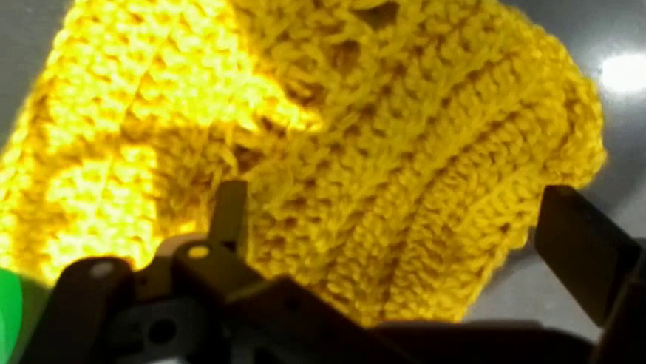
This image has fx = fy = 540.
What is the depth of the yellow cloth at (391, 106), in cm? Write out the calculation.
Actual span ≈ 18.1 cm
Edge pixels: (46, 63), (602, 133)
Span in pixels = √((602 − 46)² + (133 − 63)²) = 560 px
Depth = focal length × actual span ÷ span in pixels = 540 × 18.1 ÷ 560 = 17.5 cm
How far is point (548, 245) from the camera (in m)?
0.15
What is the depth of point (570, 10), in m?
0.20
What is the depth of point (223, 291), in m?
0.10
